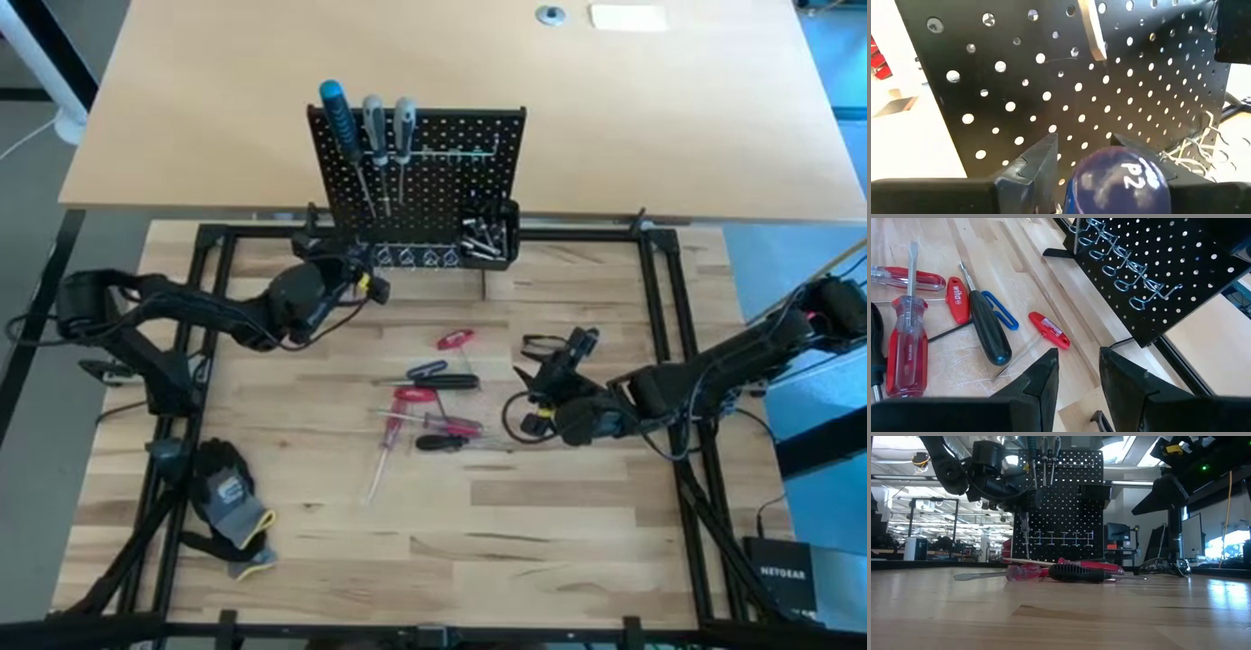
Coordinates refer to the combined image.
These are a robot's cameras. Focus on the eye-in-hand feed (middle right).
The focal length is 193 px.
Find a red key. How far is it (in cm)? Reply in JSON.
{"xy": [1048, 330], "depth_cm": 28.4}
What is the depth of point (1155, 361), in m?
0.366
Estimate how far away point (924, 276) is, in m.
0.239
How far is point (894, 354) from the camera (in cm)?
17.1
